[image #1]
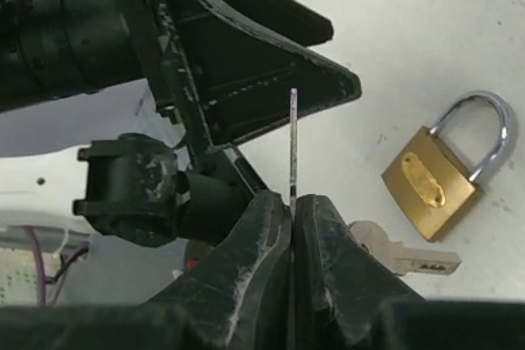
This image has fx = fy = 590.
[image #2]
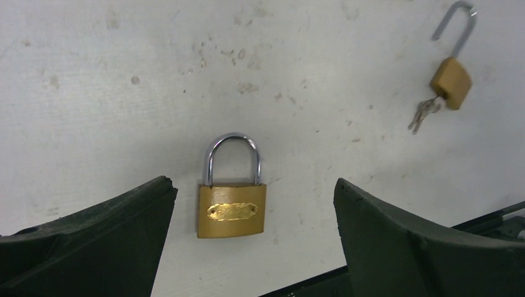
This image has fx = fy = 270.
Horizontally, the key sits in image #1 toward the right.
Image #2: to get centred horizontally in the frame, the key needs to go left.
